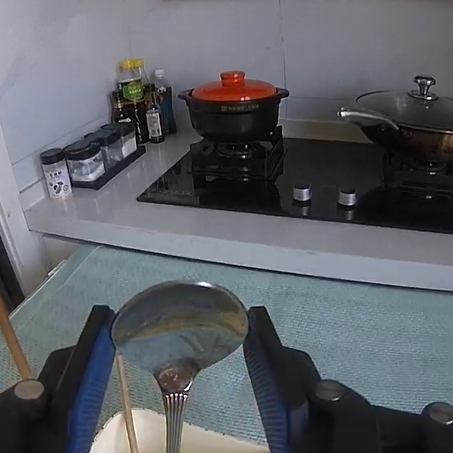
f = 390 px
Give a pixel on the red-lidded pot, and its distance along the optical axis in centimetres. -> x=235, y=105, 78.1 centimeters
At which pixel can you see a teal mat, and how far away, in centimetres? -> x=375, y=332, 48.7 centimeters
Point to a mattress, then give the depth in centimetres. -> Can't see any mattress.
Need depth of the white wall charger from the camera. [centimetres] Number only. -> Not in view.
